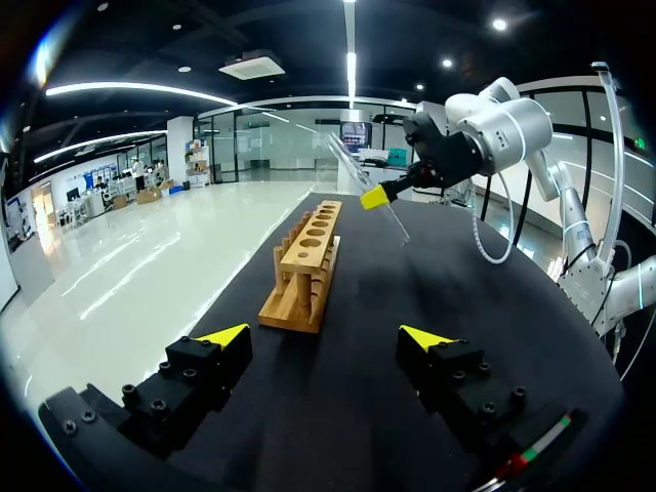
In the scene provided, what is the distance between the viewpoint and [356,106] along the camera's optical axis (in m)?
5.038

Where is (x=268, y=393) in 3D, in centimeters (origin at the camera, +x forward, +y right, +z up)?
(15.5, -5.8, -12.7)

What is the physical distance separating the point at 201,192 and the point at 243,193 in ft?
5.352

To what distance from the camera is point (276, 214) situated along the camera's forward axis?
135.50 inches

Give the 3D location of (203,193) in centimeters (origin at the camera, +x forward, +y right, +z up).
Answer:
(486.5, -345.4, 152.1)

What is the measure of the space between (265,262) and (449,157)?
34.1 centimetres

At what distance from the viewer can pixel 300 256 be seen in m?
0.214

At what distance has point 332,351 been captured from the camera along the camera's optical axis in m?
0.206

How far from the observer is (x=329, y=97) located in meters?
4.717

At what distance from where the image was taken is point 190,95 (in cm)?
329.5

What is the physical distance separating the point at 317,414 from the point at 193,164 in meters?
6.864

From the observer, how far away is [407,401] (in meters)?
0.148

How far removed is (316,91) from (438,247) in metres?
5.661

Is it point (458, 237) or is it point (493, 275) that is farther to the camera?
point (458, 237)

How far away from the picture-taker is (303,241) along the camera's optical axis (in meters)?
0.246

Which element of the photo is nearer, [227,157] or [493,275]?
[493,275]

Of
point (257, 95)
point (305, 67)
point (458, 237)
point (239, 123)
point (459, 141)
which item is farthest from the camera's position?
point (239, 123)

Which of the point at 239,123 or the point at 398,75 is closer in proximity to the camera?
the point at 398,75

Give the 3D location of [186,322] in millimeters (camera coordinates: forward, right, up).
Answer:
(1251, -1079, -528)

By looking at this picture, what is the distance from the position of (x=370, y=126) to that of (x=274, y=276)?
5.731 metres

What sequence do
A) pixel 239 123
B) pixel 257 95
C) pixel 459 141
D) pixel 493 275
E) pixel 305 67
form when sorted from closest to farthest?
pixel 459 141, pixel 493 275, pixel 305 67, pixel 257 95, pixel 239 123

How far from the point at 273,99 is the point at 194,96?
221.8cm

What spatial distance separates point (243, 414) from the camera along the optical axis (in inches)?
5.15
